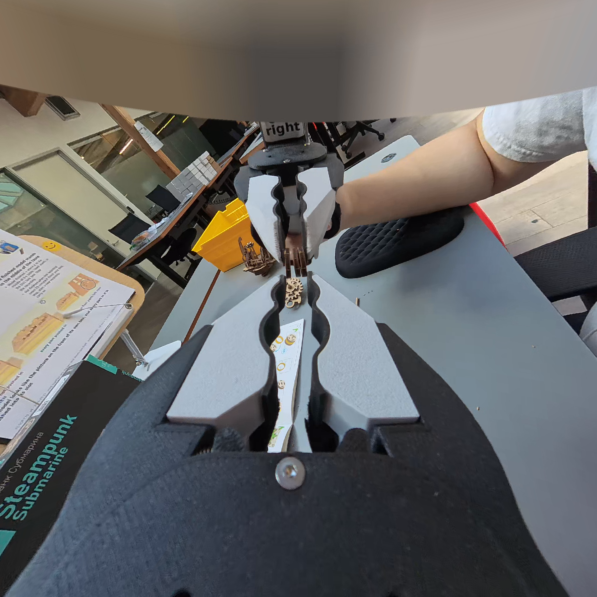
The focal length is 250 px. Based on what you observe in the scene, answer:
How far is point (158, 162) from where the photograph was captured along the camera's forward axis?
4.22 metres

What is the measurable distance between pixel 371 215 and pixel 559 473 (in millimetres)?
286

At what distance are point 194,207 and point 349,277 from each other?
9.353 ft

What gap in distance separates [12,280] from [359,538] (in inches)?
23.97

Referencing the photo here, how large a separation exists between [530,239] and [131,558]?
1456 mm

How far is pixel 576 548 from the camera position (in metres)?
0.14

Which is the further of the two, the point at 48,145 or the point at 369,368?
the point at 48,145

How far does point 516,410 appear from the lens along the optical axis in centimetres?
18.7

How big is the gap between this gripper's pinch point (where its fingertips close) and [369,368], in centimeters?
8.7

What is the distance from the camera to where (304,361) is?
334 mm

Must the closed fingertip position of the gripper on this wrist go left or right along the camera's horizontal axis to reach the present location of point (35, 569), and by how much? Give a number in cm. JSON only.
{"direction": "left", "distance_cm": 4.4}

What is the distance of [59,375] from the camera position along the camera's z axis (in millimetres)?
384

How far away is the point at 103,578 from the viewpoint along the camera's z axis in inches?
1.52

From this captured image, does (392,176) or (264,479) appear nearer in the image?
(264,479)

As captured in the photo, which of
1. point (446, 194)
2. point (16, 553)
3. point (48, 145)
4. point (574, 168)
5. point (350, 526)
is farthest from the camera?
point (48, 145)

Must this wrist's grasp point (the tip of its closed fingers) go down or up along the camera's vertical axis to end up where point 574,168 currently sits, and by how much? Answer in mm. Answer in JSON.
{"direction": "up", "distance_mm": 582}

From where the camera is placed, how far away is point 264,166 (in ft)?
0.71

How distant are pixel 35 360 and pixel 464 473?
0.54 metres

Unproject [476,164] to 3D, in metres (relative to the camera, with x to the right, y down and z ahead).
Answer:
(0.214, -0.161, 0.301)

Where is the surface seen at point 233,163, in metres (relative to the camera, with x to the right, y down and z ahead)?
(-1.127, -2.342, 4.353)

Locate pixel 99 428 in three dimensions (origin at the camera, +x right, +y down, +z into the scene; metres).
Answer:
(-0.229, 0.149, 0.288)

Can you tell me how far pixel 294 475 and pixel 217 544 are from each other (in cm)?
1.7

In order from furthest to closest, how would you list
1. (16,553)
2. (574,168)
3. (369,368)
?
(574,168) → (16,553) → (369,368)

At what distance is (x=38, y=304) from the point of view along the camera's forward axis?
1.365ft

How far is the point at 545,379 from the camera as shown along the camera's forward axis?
0.619 feet

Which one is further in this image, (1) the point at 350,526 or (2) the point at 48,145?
(2) the point at 48,145

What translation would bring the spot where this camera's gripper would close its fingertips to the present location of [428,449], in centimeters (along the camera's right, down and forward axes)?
(3.0, 4.9, -9.5)
